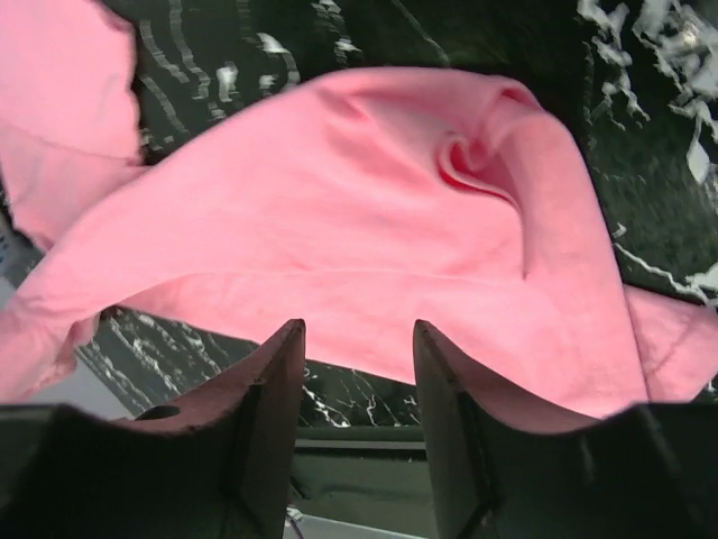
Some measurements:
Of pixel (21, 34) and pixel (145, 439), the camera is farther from pixel (21, 34).
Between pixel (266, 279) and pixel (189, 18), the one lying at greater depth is pixel (266, 279).
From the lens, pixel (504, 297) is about 24.1 cm away.
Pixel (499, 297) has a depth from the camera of 24.3 cm.
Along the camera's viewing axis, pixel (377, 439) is 40.4 cm out.
